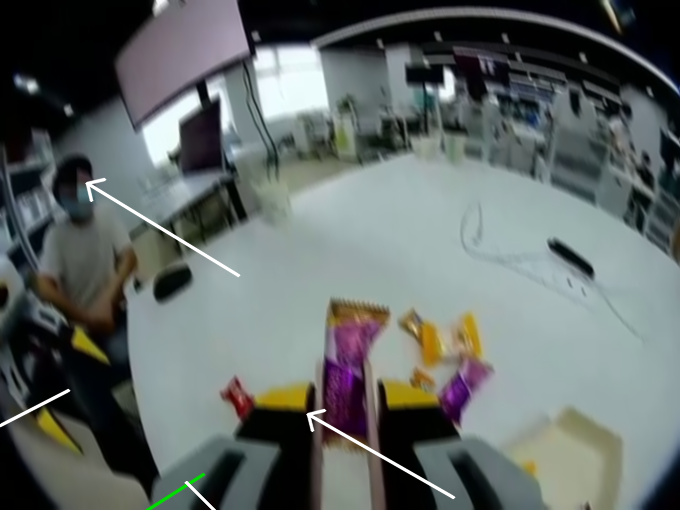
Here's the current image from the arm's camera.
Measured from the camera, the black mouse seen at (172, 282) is 40 centimeters away.
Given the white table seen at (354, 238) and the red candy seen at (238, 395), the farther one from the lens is the white table.
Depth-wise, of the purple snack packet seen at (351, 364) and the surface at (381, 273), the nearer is the purple snack packet seen at (351, 364).
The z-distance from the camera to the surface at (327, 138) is 394 centimeters.
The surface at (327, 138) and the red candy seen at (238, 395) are 435 centimeters apart.
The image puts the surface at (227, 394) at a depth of 22 centimeters.
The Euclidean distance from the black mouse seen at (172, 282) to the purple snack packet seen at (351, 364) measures 44 centimeters.
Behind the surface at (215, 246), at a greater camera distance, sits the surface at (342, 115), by 288 centimeters.
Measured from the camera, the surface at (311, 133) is 411 centimeters away.
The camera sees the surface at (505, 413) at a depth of 16 centimeters.
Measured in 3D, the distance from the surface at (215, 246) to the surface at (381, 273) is 39 centimeters.
